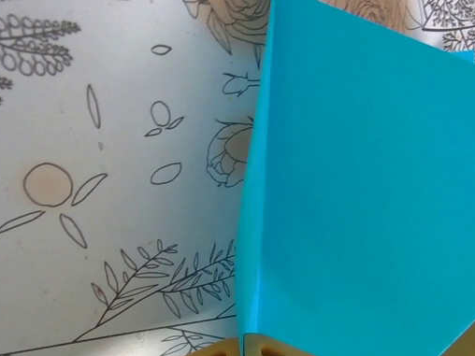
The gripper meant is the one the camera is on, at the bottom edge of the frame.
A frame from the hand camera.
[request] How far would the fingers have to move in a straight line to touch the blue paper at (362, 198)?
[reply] around 0.051 m
